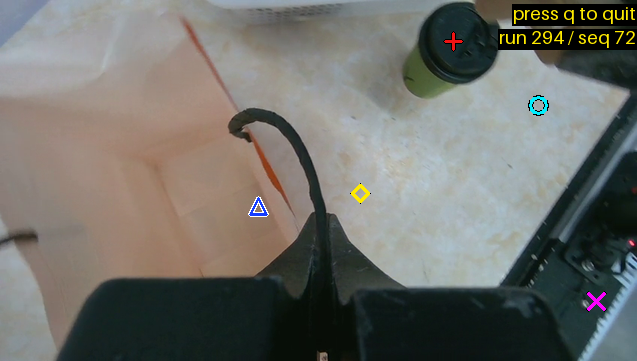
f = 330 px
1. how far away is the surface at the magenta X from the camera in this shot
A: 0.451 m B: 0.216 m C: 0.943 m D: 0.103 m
A
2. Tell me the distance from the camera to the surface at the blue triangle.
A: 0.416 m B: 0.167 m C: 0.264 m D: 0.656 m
A
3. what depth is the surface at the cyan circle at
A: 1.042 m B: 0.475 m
B
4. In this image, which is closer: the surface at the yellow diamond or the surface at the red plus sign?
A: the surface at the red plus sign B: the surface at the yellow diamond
A
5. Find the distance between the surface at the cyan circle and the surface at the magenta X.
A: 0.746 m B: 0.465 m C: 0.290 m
C
